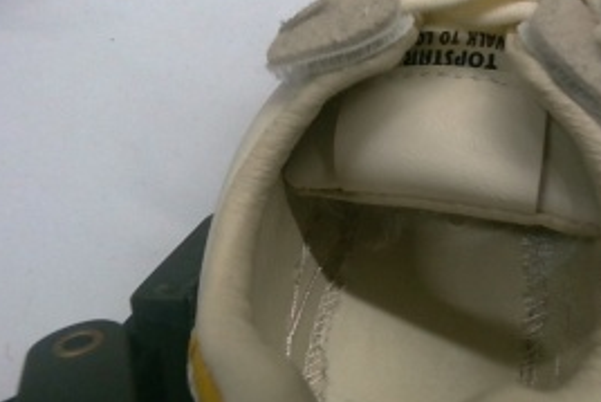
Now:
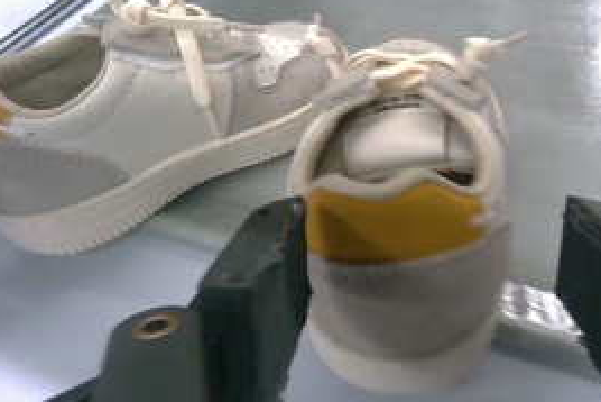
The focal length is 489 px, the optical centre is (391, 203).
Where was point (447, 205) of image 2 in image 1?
moved
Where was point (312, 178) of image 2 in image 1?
moved
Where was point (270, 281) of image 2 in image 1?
on the gripper
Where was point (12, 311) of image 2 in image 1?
out of view
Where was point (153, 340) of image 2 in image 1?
on the gripper
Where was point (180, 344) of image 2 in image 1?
on the gripper
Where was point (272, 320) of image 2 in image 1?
on the gripper
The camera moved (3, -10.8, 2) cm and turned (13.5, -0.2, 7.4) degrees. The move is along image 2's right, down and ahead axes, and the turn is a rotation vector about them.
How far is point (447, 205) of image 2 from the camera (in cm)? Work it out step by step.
Same point in image 1: it moved, so can't triangulate
Depth ≈ 10.3 cm
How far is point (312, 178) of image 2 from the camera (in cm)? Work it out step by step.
Same point in image 1: it moved, so can't triangulate
Depth ≈ 12.2 cm
